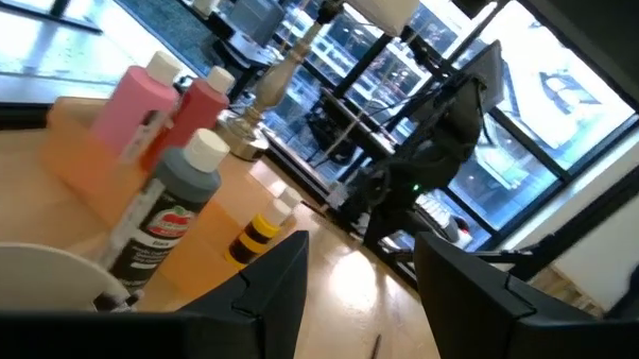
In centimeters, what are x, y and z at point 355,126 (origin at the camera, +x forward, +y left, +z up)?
(129.4, -13.4, 19.7)

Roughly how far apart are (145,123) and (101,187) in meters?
0.080

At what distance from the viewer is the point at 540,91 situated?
321.7 cm

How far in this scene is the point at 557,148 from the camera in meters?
3.253

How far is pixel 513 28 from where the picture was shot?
3203 mm

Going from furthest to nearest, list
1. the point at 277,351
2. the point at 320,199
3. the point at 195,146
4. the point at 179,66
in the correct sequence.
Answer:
the point at 320,199 → the point at 179,66 → the point at 195,146 → the point at 277,351

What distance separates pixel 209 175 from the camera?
270mm

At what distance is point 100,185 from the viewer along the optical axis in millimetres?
344

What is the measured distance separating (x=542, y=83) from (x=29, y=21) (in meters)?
4.106

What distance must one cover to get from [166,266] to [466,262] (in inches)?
13.38

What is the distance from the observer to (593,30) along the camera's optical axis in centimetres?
297.6

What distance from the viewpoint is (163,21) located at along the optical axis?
352.3 centimetres

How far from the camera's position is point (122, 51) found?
2.913 m

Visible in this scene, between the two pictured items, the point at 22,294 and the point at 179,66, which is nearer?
the point at 22,294

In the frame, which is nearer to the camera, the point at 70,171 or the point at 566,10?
the point at 70,171

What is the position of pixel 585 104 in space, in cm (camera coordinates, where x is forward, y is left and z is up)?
(313.6, -249.5, 70.2)

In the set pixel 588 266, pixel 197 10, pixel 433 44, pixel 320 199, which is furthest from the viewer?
pixel 433 44

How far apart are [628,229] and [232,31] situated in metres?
3.345

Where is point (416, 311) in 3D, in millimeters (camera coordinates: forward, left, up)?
(707, -204, -277)

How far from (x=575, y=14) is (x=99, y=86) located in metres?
3.880

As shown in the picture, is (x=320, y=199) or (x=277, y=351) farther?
(x=320, y=199)

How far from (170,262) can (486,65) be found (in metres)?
1.213

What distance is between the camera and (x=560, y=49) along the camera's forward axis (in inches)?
122.87
